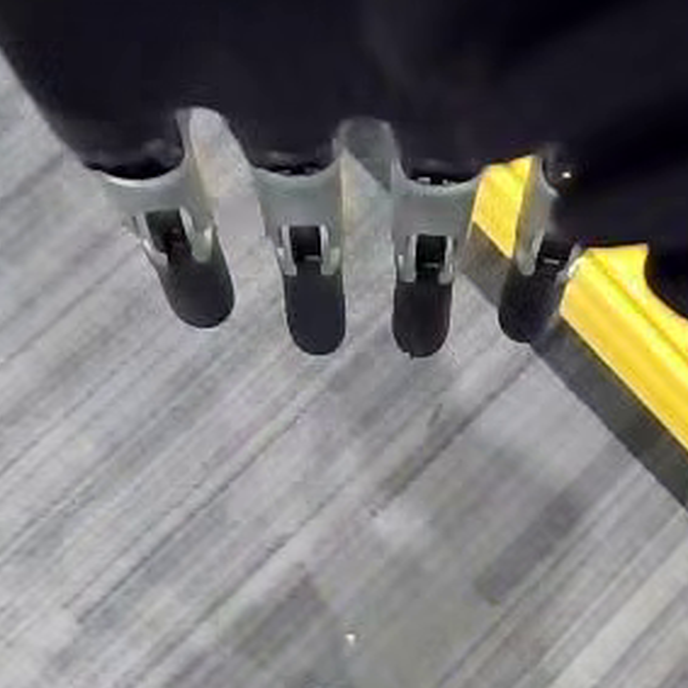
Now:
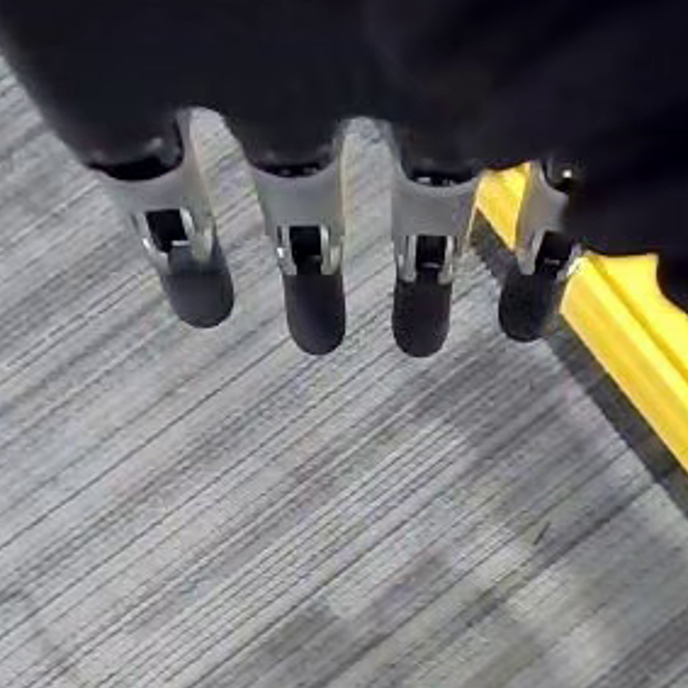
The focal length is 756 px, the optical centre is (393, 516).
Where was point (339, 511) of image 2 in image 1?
[226, 415]
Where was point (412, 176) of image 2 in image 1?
on the gripper
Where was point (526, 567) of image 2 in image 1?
[424, 450]
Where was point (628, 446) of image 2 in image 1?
hidden
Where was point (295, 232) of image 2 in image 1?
on the gripper
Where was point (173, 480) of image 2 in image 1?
[47, 398]
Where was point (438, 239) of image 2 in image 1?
on the gripper
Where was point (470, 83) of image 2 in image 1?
on the gripper
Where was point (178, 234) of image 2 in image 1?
on the gripper
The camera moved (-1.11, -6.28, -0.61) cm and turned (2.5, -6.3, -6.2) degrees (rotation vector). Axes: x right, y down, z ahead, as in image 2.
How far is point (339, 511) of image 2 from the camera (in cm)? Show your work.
Same point in image 1: (226, 415)
Lens distortion: small
Corrected for the turn = (226, 415) rotated by (-2.5, 6.3, 6.2) degrees = (322, 437)
Disparity in y = 437 − 511 = -74 px
Pixels from centre = 437 − 516 = -79 px
Depth = (focal length × move down − pixels from centre × move ahead) / disparity = (756 × (-6.28) − (-79) × (-0.61)) / (-74) = (-4747.68 − 48.19) / (-74) = -4795.87 / (-74) = 64.8 cm
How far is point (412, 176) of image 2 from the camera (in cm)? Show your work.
Same point in image 1: it moves with the camera, so can't triangulate
Depth by eye ≈ 13.3 cm
